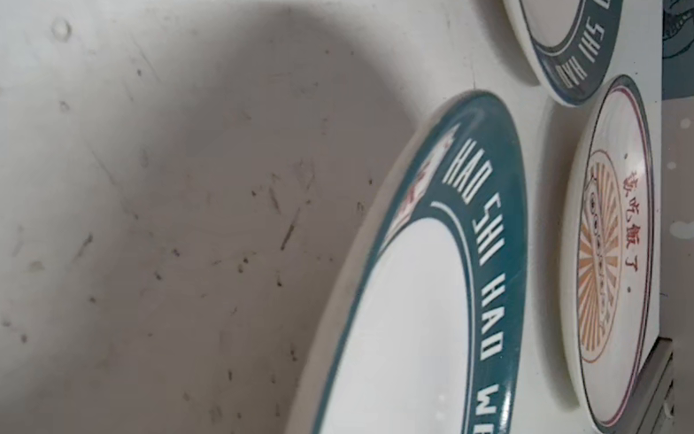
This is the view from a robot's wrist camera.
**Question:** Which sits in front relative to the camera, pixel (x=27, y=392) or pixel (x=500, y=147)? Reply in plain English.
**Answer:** Pixel (x=27, y=392) is in front.

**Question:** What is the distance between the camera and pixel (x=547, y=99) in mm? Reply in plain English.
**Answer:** I'd say 307mm.

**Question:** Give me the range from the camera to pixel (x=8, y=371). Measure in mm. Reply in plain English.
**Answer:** Depth: 80mm.

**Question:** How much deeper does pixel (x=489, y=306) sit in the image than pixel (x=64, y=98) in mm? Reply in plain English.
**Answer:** About 113mm.

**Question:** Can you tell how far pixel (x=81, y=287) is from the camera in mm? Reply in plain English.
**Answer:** 91mm or so.

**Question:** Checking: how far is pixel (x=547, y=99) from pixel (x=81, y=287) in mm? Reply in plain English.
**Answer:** Looks like 261mm.

